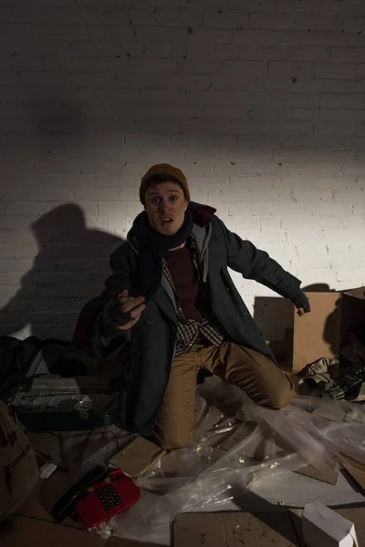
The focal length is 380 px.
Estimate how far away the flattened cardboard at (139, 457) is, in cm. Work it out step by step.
Edge pixels: (108, 464), (164, 451)
Physical span ~ 23.0 cm
Span in pixels = sqrt((164 - 108)**2 + (464 - 451)**2) = 57 px
Depth = focal length * physical span / span in pixels = 380 * 23.0 / 57 = 153.3 cm
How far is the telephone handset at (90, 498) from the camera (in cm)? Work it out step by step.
Edge pixels: (57, 522), (123, 472)
Physical span ~ 28.7 cm
Span in pixels = sqrt((123 - 57)**2 + (522 - 472)**2) = 83 px
Depth = focal length * physical span / span in pixels = 380 * 28.7 / 83 = 131.4 cm
